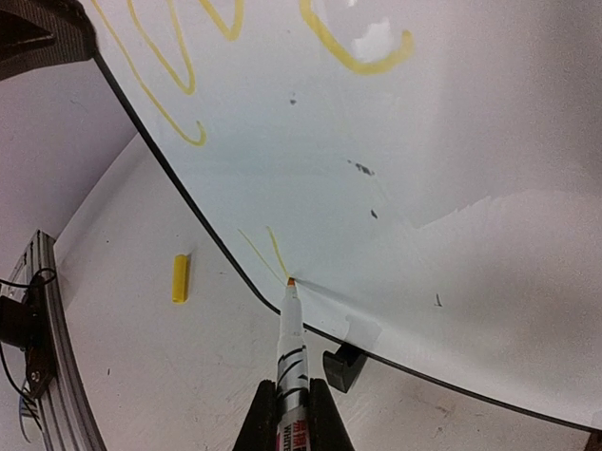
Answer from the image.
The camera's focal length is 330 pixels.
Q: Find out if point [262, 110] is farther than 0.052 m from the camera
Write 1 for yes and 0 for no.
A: 1
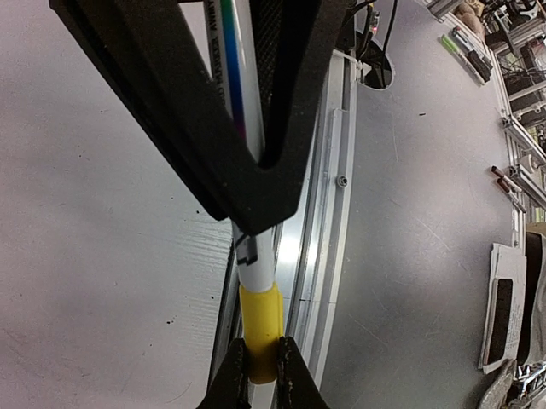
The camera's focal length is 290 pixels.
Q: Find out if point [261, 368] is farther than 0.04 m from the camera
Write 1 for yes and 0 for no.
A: 1
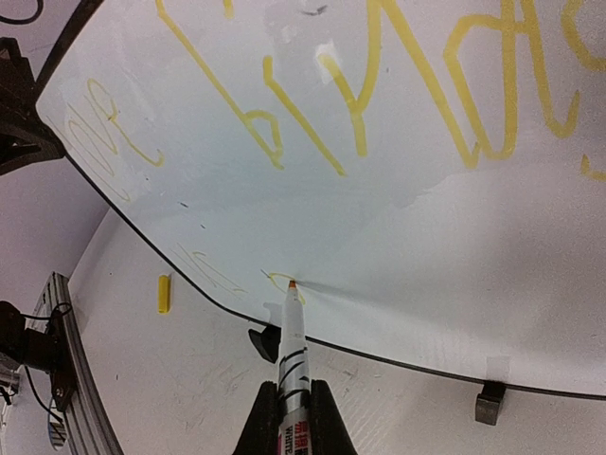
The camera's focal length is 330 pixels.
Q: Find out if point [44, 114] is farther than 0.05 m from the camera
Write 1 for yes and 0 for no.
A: 1
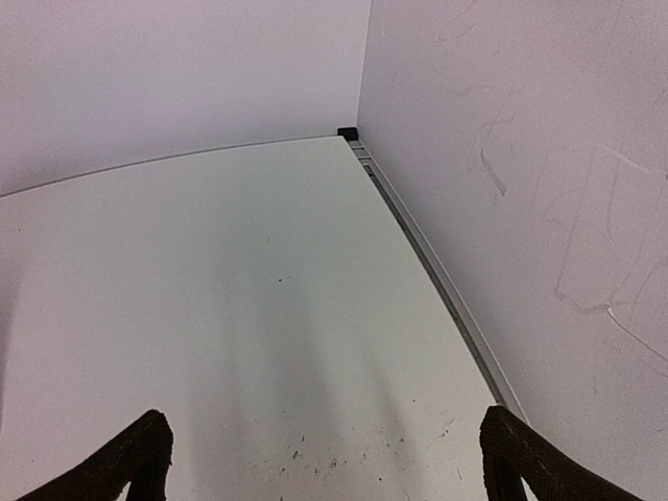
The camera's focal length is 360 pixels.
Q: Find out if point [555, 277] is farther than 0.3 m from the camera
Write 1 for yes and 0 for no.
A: 0
